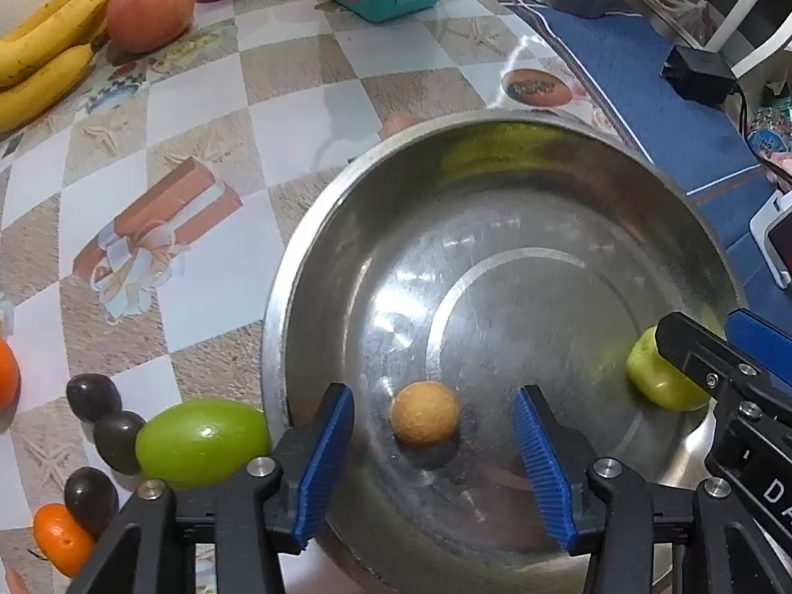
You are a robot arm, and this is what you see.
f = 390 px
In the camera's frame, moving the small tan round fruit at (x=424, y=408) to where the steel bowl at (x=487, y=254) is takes 3 centimetres right, 6 centimetres up and 5 centimetres forward.
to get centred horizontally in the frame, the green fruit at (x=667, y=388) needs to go left.
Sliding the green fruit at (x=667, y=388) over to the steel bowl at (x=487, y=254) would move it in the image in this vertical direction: up.
